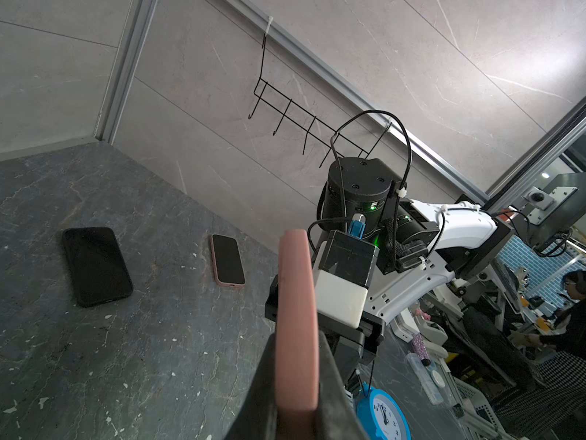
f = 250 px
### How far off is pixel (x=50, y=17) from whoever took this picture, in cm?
44.5 centimetres

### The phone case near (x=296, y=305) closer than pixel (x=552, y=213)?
yes

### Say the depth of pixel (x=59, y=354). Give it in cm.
33.0 centimetres

